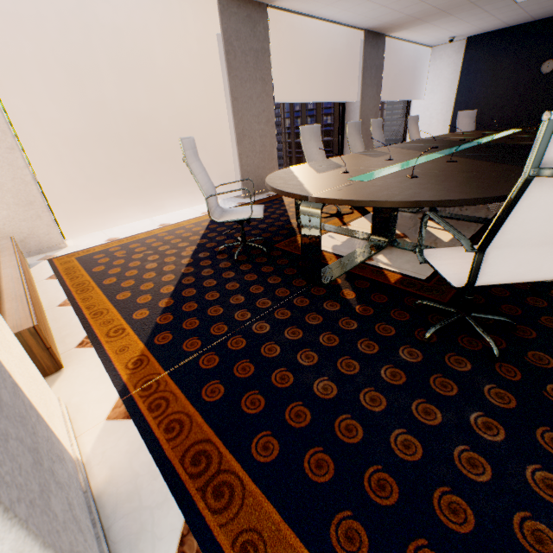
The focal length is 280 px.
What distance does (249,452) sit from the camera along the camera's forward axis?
3.85ft

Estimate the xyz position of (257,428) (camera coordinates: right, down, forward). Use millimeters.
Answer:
(-89, 694, 1266)

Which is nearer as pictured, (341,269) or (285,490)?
(285,490)

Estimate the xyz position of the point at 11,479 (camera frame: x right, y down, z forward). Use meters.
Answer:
(-0.56, 0.43, 0.58)

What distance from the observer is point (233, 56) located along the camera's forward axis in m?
4.49

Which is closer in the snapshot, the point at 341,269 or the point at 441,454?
the point at 441,454

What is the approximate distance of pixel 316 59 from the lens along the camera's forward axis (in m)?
63.2

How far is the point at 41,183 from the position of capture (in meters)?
3.69

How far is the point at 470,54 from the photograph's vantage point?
7906mm

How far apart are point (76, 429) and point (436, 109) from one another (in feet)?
38.6

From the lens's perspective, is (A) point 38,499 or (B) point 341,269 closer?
(A) point 38,499

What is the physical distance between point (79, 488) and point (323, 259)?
7.60 ft

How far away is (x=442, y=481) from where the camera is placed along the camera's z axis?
103 centimetres

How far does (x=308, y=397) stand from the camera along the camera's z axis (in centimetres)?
138

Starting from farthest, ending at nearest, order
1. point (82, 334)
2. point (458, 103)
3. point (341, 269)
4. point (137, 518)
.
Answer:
point (458, 103) > point (341, 269) > point (82, 334) > point (137, 518)

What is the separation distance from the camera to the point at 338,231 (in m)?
3.42

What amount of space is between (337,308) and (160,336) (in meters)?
1.26

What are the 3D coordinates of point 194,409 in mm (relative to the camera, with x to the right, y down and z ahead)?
(-405, 663, 1373)

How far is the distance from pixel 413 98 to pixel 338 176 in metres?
9.55

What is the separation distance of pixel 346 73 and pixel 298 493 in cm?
860

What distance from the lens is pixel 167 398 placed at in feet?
4.74

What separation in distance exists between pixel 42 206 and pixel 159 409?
344 centimetres

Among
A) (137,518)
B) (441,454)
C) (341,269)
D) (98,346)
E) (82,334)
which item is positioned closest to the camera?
(137,518)
